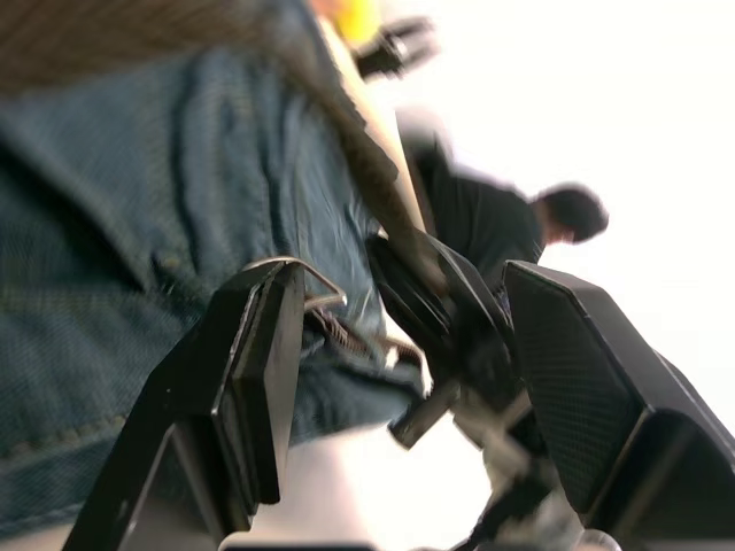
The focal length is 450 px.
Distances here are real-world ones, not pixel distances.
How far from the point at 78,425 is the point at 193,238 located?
0.292ft

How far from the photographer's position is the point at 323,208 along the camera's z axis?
336 millimetres

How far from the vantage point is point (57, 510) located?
0.12 metres

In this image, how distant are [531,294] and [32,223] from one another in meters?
0.14

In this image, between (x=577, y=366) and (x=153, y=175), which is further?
(x=153, y=175)

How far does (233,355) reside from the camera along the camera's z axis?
63mm

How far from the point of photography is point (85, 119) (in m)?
0.16

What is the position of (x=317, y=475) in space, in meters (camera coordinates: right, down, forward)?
(-0.026, 0.111, 0.248)

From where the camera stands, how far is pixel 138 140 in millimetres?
184

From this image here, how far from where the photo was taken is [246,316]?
0.07 m

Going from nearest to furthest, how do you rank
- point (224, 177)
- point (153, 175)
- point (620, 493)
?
point (620, 493)
point (153, 175)
point (224, 177)

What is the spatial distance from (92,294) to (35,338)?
2.1 centimetres

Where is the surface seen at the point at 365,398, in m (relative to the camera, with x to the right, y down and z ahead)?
(0.000, 0.077, 0.279)

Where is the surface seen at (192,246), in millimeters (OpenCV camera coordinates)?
(-72, -11, 190)

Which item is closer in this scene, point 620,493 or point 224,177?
point 620,493

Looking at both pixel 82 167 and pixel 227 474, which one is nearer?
pixel 227 474

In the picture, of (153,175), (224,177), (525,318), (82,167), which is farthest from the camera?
(224,177)

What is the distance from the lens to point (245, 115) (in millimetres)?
253

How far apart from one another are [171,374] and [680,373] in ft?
0.23

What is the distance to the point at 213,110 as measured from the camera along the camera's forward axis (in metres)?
0.23

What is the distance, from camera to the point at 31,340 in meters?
0.12

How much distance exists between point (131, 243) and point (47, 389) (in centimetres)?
5.7

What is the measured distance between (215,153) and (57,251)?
0.10 m
